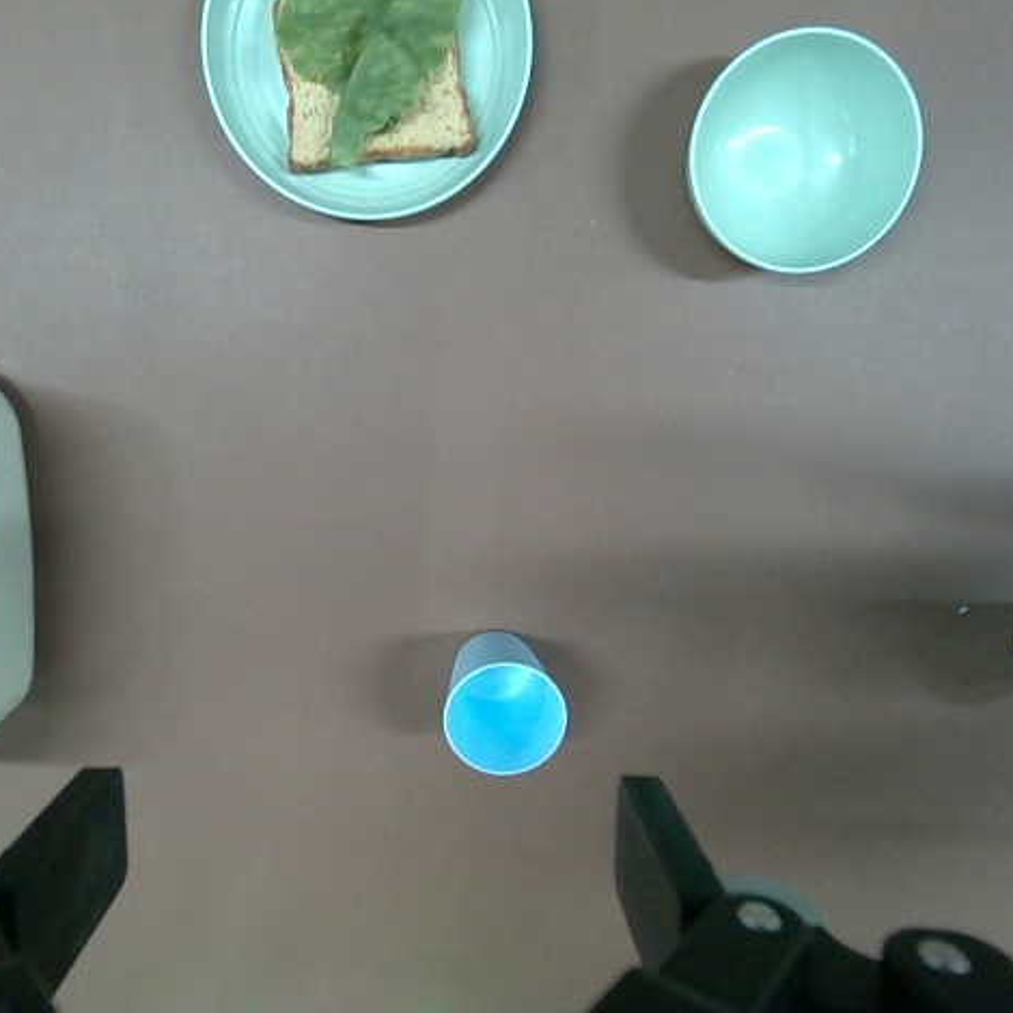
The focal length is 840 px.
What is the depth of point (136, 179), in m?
0.536
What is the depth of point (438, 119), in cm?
50.9
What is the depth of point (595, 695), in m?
0.609
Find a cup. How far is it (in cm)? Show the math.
Pixel: (507, 710)
Edges: (505, 632), (505, 774)
Apparent size = 774 - 632 = 142 px
Physical size ≈ 9.5 cm
Distance = focal length · physical size / apparent size = 840 · 9.5 / 142 = 56.2 cm
